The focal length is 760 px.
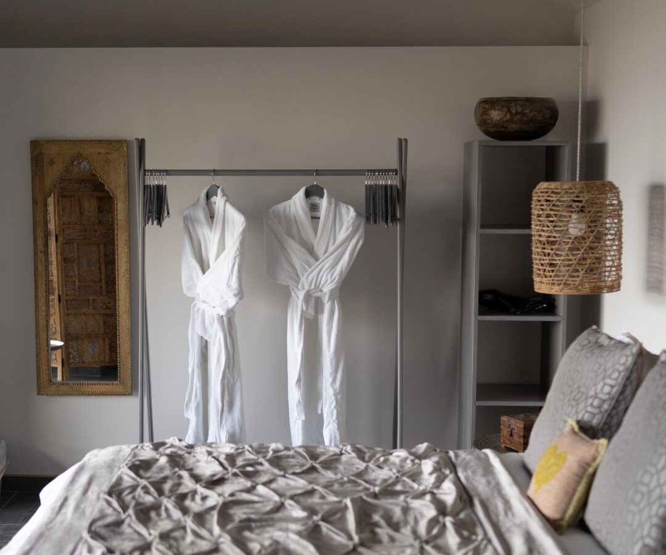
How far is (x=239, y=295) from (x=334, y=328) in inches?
18.9

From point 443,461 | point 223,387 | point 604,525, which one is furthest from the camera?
point 223,387

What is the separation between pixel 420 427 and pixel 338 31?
2.18 m

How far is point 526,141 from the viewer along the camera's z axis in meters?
3.64

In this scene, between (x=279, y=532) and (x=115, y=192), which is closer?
(x=279, y=532)

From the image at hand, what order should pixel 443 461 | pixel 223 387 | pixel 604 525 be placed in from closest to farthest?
pixel 604 525
pixel 443 461
pixel 223 387

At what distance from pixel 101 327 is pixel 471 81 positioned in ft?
7.65

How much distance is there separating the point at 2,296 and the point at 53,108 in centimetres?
103

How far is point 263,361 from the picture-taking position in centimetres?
408

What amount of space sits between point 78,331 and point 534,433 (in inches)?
102

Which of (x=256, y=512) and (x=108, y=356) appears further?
(x=108, y=356)

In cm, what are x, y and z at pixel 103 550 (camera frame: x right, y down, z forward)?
(-54, 65, 181)

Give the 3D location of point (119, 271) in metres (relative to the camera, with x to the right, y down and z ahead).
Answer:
(-1.12, -0.03, 3.98)

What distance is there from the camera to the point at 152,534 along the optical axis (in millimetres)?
1894

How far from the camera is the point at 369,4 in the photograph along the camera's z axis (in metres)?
3.96

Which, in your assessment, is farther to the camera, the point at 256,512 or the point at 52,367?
the point at 52,367

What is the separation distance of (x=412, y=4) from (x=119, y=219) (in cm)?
189

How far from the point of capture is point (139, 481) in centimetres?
222

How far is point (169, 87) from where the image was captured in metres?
3.94

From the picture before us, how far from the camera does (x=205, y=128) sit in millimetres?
3961

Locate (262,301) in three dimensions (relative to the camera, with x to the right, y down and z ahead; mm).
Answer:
(-376, 126, 4039)

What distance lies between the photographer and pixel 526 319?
3633mm

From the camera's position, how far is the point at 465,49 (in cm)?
390
